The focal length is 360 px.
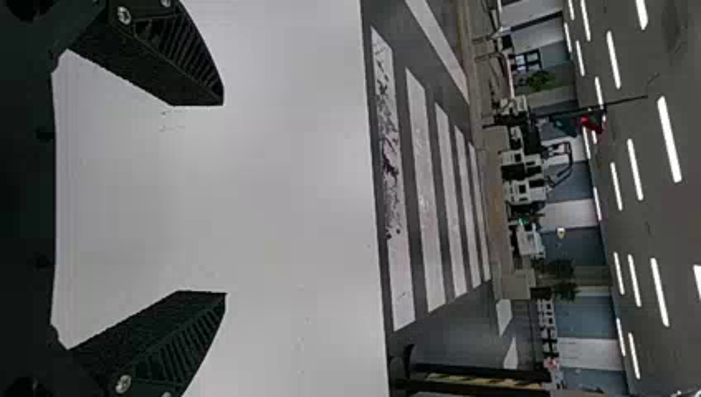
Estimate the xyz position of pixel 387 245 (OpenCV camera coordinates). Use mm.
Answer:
(218, 338, 2493)

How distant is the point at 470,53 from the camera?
6575 mm

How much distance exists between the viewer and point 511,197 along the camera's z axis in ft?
28.670

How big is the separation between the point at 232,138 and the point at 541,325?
1597.4 cm

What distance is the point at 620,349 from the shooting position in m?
12.452

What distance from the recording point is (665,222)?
5870 millimetres

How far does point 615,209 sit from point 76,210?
11882 mm

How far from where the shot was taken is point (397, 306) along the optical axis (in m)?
2.504

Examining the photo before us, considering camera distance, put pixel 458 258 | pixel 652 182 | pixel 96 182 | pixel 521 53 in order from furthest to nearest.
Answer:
pixel 521 53 > pixel 652 182 > pixel 458 258 > pixel 96 182

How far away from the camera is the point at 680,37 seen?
434.1 cm

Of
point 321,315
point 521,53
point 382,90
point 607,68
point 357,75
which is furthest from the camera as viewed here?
point 521,53

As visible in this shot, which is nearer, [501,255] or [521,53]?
[501,255]

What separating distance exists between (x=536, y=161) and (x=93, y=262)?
10164 mm

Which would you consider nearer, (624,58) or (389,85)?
(389,85)

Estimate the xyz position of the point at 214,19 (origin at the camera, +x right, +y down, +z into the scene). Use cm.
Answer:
(-14.3, -17.9, 35.8)

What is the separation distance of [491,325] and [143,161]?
6.012 meters

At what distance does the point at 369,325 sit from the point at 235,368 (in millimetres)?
262

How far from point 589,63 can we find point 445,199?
8.958 meters

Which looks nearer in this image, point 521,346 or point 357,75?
point 357,75

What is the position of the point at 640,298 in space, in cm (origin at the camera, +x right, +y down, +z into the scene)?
(672.5, 240.6, 841.3)

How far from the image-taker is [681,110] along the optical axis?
456.5cm

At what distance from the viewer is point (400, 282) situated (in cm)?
262.6

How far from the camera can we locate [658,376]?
7704 mm
